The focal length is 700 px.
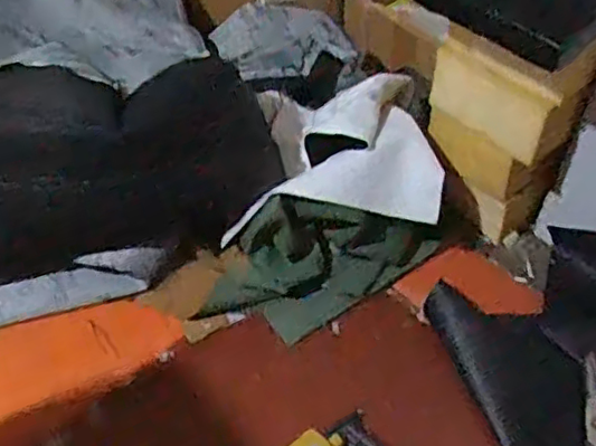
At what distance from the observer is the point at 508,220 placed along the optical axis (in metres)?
0.870

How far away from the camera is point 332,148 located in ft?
2.691

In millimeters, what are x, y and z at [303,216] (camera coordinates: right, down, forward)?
(6, -8, 819)

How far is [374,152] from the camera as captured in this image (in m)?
0.813

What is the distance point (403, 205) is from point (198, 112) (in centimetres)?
26.0

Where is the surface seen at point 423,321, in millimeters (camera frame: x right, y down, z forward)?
(144, 113, 820)

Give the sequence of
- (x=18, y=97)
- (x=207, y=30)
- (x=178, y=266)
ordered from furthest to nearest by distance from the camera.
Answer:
(x=207, y=30)
(x=178, y=266)
(x=18, y=97)

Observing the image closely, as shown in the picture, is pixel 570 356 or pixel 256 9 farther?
pixel 256 9

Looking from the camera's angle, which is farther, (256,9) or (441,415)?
(256,9)

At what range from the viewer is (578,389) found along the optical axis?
77.4 cm

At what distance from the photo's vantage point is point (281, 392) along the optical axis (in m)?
0.803

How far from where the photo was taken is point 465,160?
85.6cm

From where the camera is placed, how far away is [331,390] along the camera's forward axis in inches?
31.55

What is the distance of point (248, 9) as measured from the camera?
0.945 m

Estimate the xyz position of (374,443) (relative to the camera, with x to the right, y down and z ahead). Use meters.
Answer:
(0.078, 0.226, 0.728)

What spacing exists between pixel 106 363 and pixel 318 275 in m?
0.270

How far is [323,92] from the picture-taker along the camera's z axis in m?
0.915

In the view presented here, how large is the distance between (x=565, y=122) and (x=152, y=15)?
0.563 meters

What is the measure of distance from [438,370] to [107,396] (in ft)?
1.196

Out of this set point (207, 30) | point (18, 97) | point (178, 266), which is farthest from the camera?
point (207, 30)

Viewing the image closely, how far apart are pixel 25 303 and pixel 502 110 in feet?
1.960

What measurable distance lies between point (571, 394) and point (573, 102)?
31.3 cm

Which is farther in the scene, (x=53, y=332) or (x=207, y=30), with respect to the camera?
(x=207, y=30)
